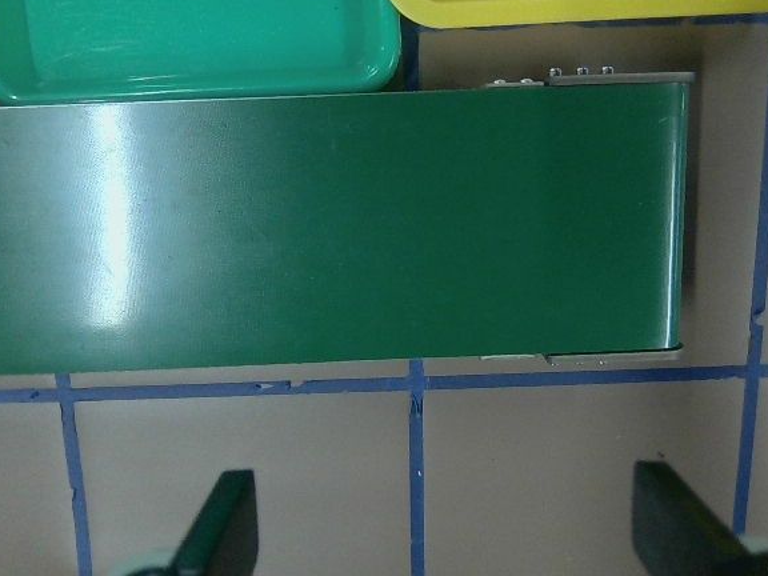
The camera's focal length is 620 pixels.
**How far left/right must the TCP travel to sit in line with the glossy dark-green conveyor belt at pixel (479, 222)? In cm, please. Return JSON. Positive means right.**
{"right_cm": 3.4}

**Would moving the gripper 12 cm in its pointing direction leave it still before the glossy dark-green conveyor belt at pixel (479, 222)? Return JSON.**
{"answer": true}

